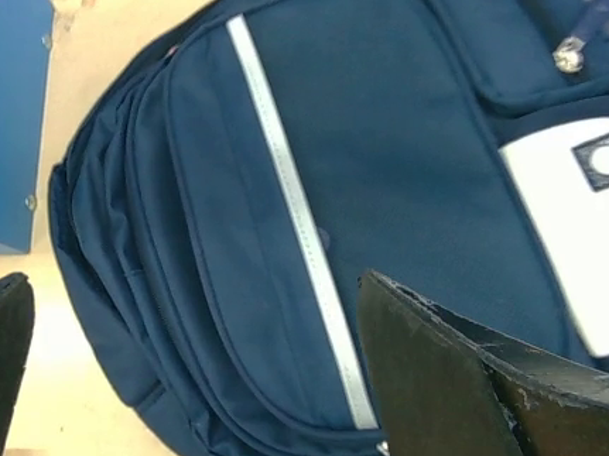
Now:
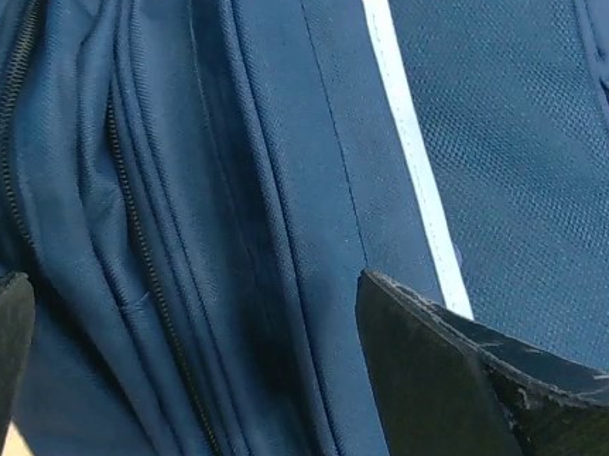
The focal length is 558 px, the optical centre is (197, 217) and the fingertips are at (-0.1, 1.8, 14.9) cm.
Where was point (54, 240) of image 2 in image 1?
[88, 243]
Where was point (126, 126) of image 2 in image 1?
[128, 185]
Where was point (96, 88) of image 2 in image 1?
[113, 168]
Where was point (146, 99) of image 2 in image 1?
[136, 170]
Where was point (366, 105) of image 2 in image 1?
[254, 151]
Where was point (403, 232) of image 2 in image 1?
[277, 223]
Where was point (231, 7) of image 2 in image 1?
[170, 116]
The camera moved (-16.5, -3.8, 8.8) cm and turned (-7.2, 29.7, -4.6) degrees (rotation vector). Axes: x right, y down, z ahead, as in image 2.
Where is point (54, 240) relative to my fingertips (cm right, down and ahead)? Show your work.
Same point in image 1: (88, 243)
Lens distortion: small
Without the rotation = (88, 243) rotated by (7.2, -29.7, 4.6) degrees = (-284, 142)
Shift in x = -284 − 54 = -338 px
Pixels from centre = -284 − 197 = -481 px
Depth = (focal length × move right − pixels from centre × move ahead) ÷ shift = (558 × (-16.5) − (-481) × 8.8) ÷ (-338) = (-9207 − (-4232.8)) ÷ (-338) = -4974.2 ÷ (-338) = 14.7 cm
Right of the camera = (x − centre x) × depth ÷ focal length = (54 − 197) × 14.7 ÷ 558 = -3.8 cm
Down from the camera = (y − centre y) × depth ÷ focal length = (240 − 217) × 14.7 ÷ 558 = 0.6 cm
Offset = (right, down, depth) − fingertips = (-3.8, 0.6, 14.7) − (-0.1, 1.8, 14.9) = (-3.7, -1.2, -0.2) cm
Is that point where the fingertips would close? maybe
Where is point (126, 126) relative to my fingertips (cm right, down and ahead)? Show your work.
Same point in image 1: (128, 185)
Lens distortion: small
Without the rotation = (128, 185) rotated by (7.2, -29.7, 4.6) degrees = (-217, 75)
Shift in x = -217 − 126 = -343 px
Pixels from centre = -217 − 197 = -414 px
Depth = (focal length × move right − pixels from centre × move ahead) ÷ shift = (558 × (-16.5) − (-414) × 8.8) ÷ (-343) = (-9207 − (-3643.2)) ÷ (-343) = -5563.8 ÷ (-343) = 16.2 cm
Right of the camera = (x − centre x) × depth ÷ focal length = (126 − 197) × 16.2 ÷ 558 = -2.1 cm
Down from the camera = (y − centre y) × depth ÷ focal length = (126 − 217) × 16.2 ÷ 558 = -2.6 cm
Offset = (right, down, depth) − fingertips = (-2.1, -2.6, 16.2) − (-0.1, 1.8, 14.9) = (-2.0, -4.4, 1.3) cm
Is that point where the fingertips would close? no
